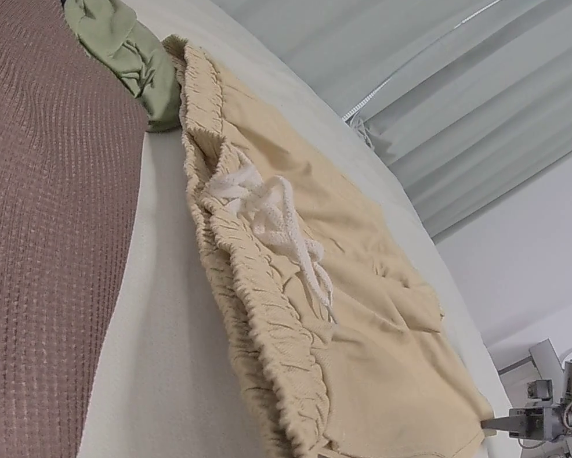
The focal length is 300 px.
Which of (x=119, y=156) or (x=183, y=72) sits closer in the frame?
(x=119, y=156)

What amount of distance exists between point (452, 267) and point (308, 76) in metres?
1.67

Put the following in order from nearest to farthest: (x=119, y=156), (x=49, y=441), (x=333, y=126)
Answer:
(x=49, y=441) < (x=119, y=156) < (x=333, y=126)

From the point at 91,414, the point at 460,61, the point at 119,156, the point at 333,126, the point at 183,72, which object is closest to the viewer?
the point at 91,414

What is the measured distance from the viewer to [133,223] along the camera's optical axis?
127mm

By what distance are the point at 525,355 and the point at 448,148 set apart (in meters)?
1.70

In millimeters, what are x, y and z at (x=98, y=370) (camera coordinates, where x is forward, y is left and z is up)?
(85, 65, -45)

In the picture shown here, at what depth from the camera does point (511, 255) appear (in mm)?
1846

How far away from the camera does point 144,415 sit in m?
0.09

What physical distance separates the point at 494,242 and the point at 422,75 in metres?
1.35

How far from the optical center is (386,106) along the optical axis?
1.39 meters

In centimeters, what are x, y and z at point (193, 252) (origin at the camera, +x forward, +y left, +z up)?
(16.0, 5.0, -1.1)

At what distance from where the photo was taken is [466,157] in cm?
165.7

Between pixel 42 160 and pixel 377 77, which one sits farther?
pixel 377 77

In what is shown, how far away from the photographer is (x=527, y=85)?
4.284 feet

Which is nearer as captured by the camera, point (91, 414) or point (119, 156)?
point (91, 414)

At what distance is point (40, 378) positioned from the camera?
2.31 inches

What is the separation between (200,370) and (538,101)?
2083mm

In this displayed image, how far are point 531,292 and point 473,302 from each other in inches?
17.23

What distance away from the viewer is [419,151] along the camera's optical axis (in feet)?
5.32

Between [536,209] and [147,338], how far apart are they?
2494 mm

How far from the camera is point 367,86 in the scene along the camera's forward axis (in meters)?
1.29

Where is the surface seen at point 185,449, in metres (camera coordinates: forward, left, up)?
(0.087, 0.038, -0.077)
